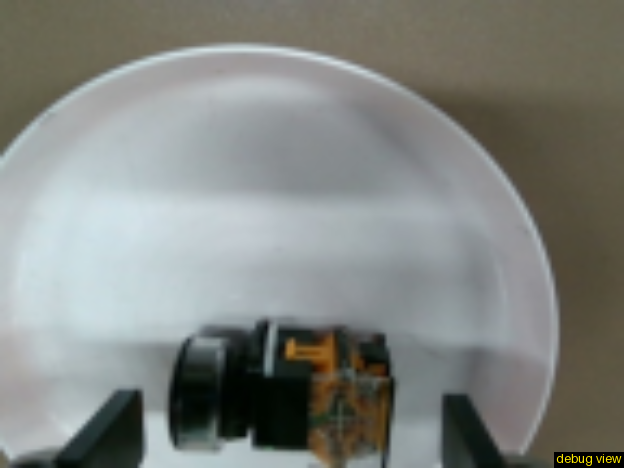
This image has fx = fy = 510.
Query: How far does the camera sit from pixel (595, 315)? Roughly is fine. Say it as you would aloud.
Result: seventeen centimetres
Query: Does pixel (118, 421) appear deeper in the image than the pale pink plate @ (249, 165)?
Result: no
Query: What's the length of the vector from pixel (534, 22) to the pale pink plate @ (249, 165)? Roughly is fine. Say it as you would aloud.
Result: nine centimetres
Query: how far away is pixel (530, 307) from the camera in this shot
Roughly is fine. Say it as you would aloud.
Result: fifteen centimetres
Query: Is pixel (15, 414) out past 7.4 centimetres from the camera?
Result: yes
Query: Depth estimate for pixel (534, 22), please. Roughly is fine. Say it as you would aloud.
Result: fourteen centimetres
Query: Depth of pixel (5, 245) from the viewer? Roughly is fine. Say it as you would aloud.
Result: sixteen centimetres
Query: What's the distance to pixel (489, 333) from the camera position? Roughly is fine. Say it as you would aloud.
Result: seventeen centimetres
